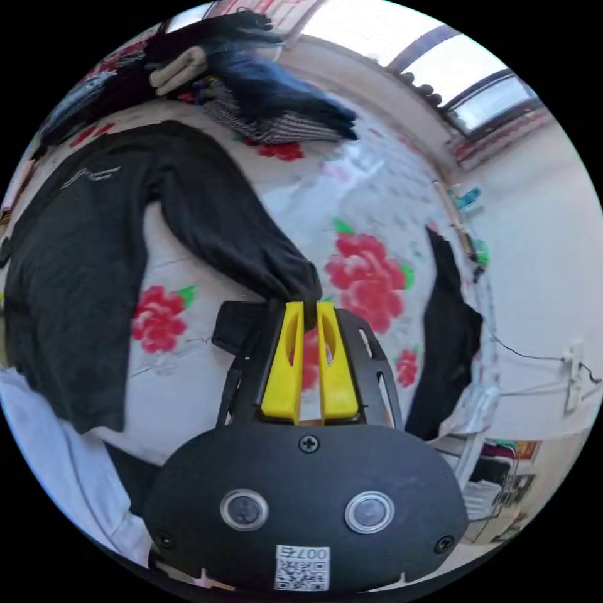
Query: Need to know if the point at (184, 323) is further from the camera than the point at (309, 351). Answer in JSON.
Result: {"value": false}
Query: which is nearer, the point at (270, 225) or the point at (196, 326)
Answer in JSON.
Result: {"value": "point at (196, 326)"}
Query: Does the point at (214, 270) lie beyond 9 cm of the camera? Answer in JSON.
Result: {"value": true}
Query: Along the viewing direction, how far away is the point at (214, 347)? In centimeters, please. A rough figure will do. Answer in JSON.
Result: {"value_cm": 22}
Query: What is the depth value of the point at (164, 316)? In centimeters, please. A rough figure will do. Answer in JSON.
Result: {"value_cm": 19}
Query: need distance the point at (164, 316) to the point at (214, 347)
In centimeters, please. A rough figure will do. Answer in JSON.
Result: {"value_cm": 8}
